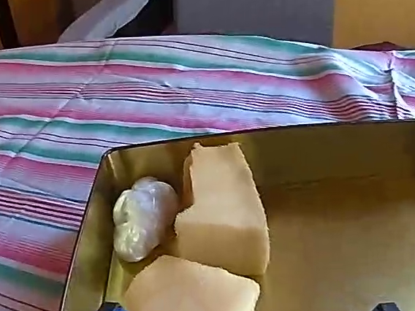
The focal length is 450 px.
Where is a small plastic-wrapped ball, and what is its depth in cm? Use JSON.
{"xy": [144, 217], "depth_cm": 29.0}
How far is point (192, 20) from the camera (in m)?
1.02
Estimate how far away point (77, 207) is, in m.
0.35
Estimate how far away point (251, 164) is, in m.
0.34
